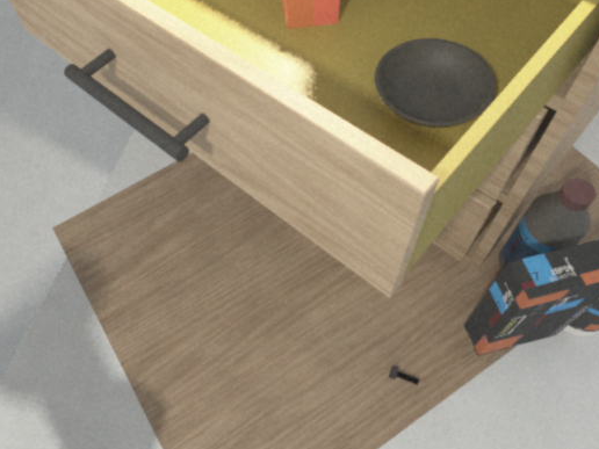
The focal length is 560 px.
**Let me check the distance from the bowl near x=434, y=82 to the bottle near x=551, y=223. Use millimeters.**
230 millimeters

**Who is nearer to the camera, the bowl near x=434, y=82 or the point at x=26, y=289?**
the bowl near x=434, y=82

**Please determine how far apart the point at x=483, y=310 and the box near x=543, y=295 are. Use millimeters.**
103 millimeters

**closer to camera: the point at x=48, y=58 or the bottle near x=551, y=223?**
the bottle near x=551, y=223

